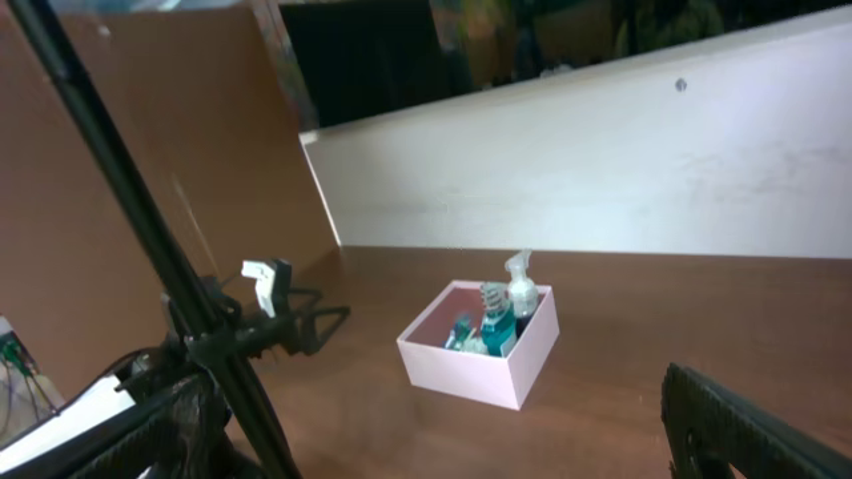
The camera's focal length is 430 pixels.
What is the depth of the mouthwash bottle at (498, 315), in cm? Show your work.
Real span ≈ 10.1 cm
Edge pixels: (498, 284), (498, 355)
Apparent span = 355 - 284 = 71 px
Distance = focal length · real span / apparent span = 430 · 10.1 / 71 = 61.2 cm
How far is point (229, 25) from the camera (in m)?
1.187
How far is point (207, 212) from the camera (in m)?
1.143
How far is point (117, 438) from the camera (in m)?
0.066
